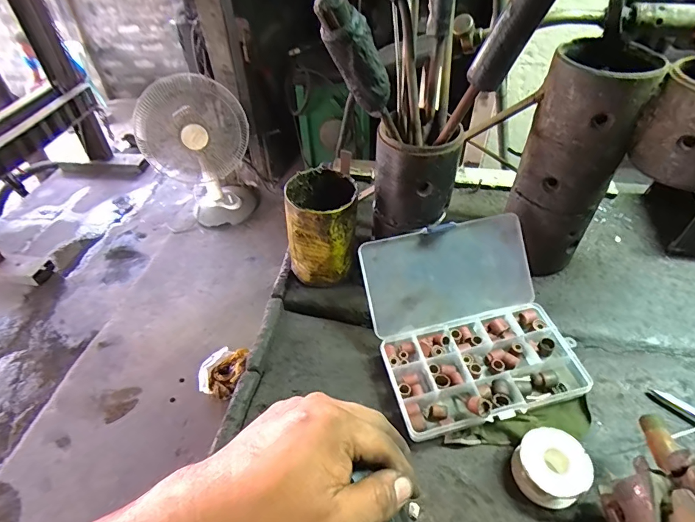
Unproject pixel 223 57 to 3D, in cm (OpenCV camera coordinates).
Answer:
(-52.5, -86.0, 176.2)

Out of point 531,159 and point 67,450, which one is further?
point 67,450

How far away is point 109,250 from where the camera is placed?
2.157 meters

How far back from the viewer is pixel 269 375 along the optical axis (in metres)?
0.411

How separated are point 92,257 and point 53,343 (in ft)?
1.702

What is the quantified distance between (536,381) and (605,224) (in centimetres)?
28.4

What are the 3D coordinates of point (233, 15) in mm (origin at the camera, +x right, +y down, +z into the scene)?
(-461, -989, 1680)

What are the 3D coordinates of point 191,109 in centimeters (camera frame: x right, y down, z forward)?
(-64.8, -62.7, 172.5)

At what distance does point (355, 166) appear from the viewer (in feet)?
2.076

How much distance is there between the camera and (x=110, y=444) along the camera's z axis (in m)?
1.206

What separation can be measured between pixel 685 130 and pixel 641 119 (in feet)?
0.121

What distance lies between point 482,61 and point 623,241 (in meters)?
0.349

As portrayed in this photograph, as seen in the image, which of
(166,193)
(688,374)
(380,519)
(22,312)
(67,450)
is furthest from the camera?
(166,193)

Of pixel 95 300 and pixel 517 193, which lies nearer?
pixel 517 193

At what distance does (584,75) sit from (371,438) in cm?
33.0

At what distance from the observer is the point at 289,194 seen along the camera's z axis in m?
0.447

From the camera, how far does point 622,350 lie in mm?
429

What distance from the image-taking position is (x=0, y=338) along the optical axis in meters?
1.715

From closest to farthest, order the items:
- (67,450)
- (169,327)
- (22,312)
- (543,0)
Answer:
1. (543,0)
2. (67,450)
3. (169,327)
4. (22,312)

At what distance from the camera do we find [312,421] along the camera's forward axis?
0.261m

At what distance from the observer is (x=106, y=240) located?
7.149 ft

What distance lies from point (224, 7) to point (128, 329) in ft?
4.175

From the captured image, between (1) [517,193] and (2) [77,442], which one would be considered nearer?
(1) [517,193]
